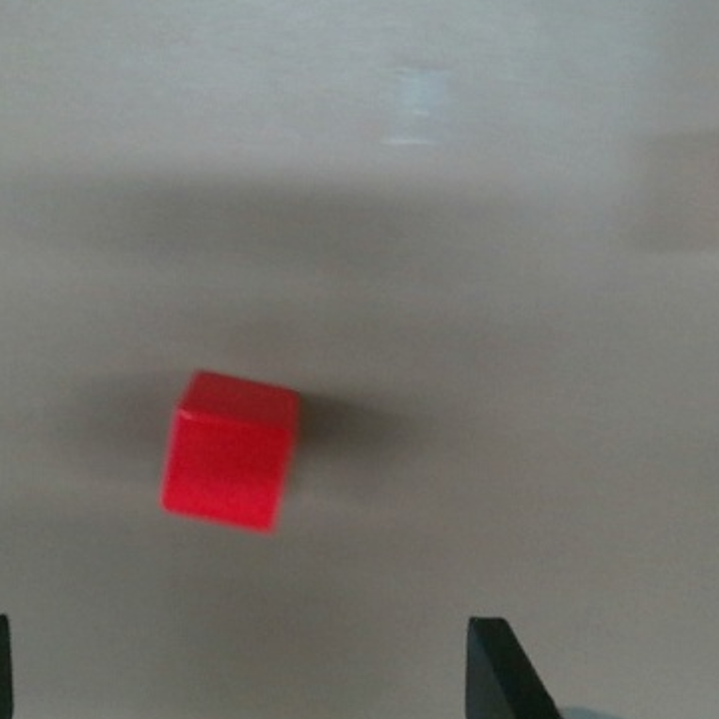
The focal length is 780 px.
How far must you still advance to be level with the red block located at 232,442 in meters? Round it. 0.15 metres
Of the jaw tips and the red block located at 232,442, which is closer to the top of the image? the red block located at 232,442
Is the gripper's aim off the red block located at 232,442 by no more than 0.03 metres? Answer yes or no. yes
